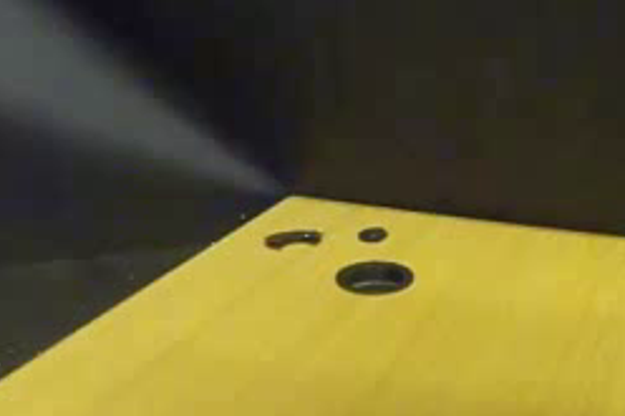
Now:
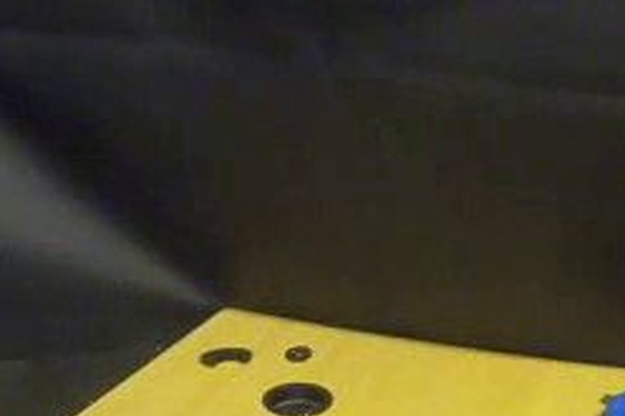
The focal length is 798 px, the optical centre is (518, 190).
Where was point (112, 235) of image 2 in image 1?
[169, 118]
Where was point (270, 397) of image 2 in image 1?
[344, 275]
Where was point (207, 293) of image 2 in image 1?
[272, 180]
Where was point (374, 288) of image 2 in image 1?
[459, 162]
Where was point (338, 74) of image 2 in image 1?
out of view
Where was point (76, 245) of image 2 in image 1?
[132, 129]
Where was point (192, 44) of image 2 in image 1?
out of view
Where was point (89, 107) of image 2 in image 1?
out of view
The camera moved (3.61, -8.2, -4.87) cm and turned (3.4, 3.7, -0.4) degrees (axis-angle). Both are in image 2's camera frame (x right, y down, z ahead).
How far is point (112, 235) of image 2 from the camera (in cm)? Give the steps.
Same point in image 1: (169, 118)
Lens distortion: too large to triangulate
Depth ≈ 66.3 cm
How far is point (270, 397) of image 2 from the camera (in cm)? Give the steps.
Same point in image 1: (344, 275)
Lens distortion: too large to triangulate
Depth ≈ 59.0 cm
